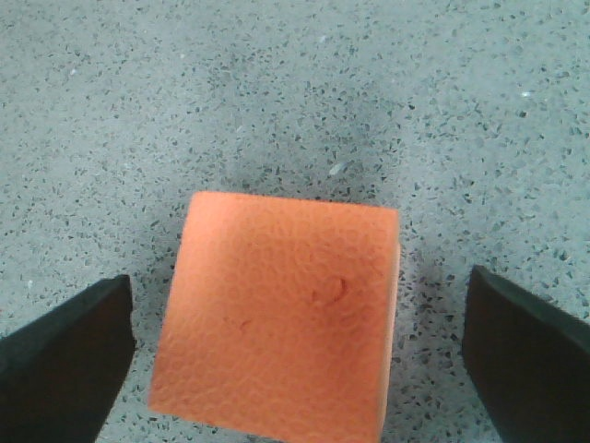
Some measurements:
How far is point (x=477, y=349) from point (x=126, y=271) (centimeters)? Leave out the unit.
15.1
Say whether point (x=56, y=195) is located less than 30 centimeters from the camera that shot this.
yes
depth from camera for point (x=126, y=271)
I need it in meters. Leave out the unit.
0.197
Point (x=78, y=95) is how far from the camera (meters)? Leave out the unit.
0.228
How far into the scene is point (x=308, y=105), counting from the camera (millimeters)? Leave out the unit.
199
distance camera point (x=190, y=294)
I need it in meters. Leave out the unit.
0.123
